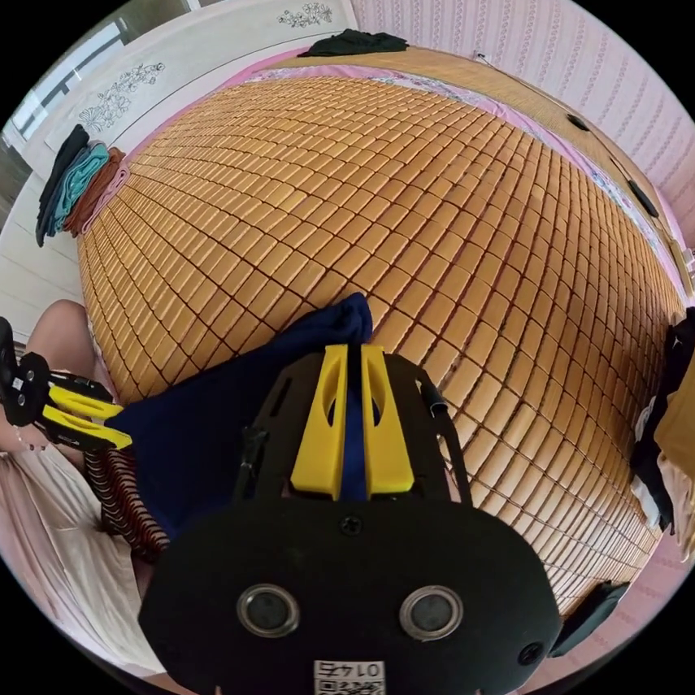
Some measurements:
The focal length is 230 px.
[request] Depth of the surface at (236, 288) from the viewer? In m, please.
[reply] 0.187
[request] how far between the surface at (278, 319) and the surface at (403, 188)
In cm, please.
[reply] 18.4
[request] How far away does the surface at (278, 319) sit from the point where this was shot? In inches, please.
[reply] 6.9
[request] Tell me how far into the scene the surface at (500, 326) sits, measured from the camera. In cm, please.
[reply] 15.7
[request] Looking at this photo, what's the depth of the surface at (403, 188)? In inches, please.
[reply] 7.9
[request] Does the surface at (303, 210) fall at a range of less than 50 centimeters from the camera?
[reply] yes
